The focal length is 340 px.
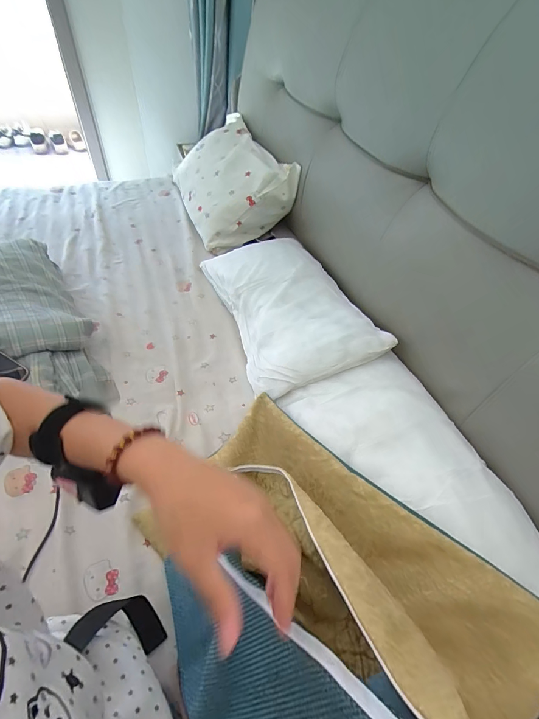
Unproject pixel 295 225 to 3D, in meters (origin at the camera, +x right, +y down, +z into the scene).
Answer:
(0.082, -0.412, 1.057)

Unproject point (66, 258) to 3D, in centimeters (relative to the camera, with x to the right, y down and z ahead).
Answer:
(-59.0, -29.3, 99.6)

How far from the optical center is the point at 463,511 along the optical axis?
0.501 meters

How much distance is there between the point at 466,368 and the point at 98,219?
3.835 feet

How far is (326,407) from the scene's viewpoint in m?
0.637

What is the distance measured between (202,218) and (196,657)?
1.026 meters

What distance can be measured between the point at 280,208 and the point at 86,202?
0.698 metres

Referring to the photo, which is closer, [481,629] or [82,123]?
[481,629]

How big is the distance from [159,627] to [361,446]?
1.305 ft

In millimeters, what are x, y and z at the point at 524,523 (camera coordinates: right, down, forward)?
(377, 243, 507)

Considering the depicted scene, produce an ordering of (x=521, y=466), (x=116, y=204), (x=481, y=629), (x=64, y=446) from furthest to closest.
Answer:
(x=116, y=204), (x=521, y=466), (x=481, y=629), (x=64, y=446)

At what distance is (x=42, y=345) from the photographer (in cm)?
67.0

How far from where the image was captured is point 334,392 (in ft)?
2.150

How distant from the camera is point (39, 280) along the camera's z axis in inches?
31.01

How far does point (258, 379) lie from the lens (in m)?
0.707

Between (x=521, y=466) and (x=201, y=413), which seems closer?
(x=521, y=466)

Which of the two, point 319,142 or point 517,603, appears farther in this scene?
point 319,142

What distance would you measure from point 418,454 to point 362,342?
0.234 metres

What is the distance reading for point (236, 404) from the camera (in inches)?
28.73

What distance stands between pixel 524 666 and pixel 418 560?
14.3 centimetres

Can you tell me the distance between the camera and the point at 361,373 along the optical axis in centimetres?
67.2

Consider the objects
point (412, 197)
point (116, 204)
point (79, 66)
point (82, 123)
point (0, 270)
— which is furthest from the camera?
point (82, 123)

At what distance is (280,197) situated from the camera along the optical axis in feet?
3.248
